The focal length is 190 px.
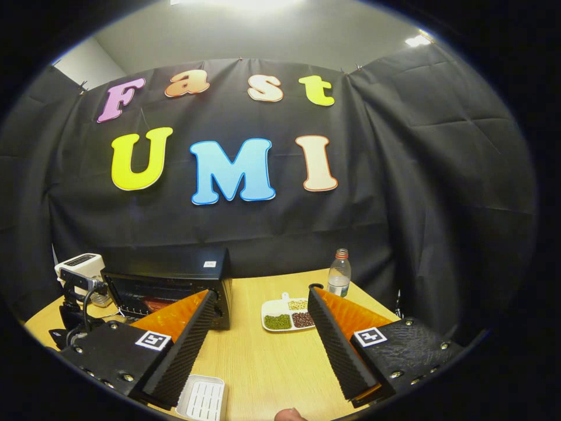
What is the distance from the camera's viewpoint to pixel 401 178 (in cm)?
74.6

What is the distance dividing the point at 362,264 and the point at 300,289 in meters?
0.390

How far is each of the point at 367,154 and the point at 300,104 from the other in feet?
1.422

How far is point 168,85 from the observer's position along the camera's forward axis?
2.060ft

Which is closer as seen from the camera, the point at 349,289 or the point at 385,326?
the point at 385,326

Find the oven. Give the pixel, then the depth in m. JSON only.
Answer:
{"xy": [174, 284], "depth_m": 0.307}

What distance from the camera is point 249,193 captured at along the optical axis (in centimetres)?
70.8

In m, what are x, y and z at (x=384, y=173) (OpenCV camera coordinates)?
(0.529, -0.207, 0.823)

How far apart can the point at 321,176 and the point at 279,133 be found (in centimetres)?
27.9

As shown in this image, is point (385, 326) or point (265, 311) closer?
point (385, 326)

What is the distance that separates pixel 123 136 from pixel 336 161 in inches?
39.68

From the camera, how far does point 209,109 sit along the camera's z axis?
26.97 inches

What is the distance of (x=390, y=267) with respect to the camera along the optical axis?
2.670ft

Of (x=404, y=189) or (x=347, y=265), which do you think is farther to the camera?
(x=404, y=189)

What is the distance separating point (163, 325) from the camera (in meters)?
0.071

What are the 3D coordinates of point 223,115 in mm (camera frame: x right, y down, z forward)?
(-236, -478, 699)

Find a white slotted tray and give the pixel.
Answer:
(202, 398)

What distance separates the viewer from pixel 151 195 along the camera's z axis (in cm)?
62.3

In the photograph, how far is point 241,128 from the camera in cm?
71.5
